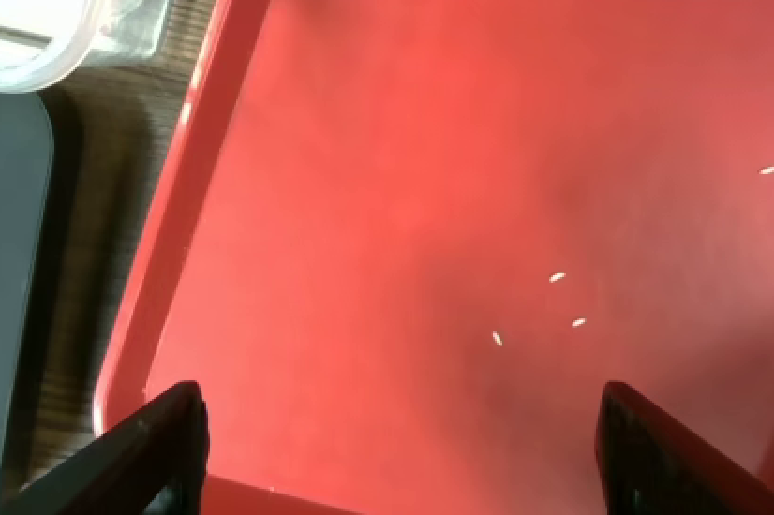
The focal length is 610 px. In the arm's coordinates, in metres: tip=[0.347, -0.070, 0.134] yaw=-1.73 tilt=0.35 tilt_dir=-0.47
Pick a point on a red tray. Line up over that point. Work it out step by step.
Red tray: at (529, 49)
Spot straight below the gripper: (364, 237)
Offset right in the image: about 0.062 m
Offset up in the image: about 0.073 m
Image right, in the arm's axes = (cos(yaw), sin(yaw)) = (cos(-1.73), sin(-1.73)) = (-0.159, -0.987)
Image up, in the arm's axes = (-sin(yaw), cos(yaw)) = (0.987, -0.159)
Move = offset right * image right + offset up * image up = 0.062 * (-0.159, -0.987) + 0.073 * (0.987, -0.159) = (0.062, -0.073) m
New position = tip + move = (0.347, -0.070) + (0.062, -0.073) = (0.409, -0.143) m
Distance to move = sqrt(0.062^2 + (-0.073)^2) = 0.096 m
Lined up to begin with (within 0.02 m)? 0.096 >= 0.02, so no
